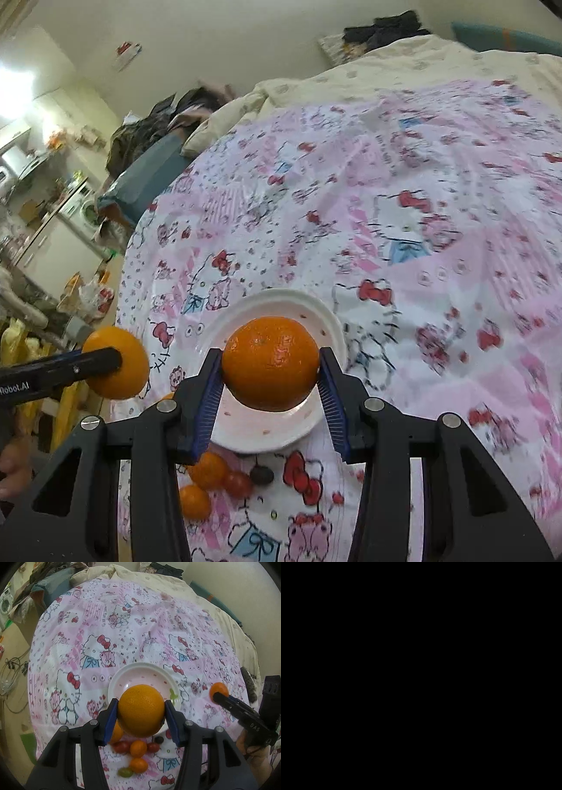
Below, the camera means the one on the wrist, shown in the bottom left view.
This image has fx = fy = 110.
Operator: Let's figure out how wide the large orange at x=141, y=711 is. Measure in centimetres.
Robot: Looks like 4.8 cm.
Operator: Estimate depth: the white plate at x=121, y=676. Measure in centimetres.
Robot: That's 28.2 cm.
